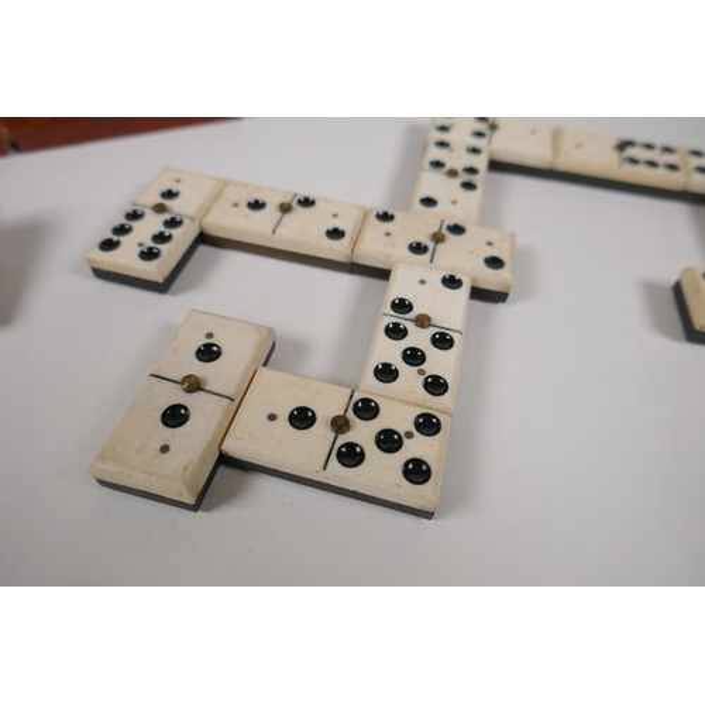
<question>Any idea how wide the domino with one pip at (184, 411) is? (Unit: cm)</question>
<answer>approximately 1.9cm</answer>
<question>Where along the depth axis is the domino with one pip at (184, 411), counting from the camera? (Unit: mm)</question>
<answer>approximately 150mm</answer>
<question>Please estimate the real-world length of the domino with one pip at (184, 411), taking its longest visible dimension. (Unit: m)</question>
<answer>approximately 0.040m</answer>
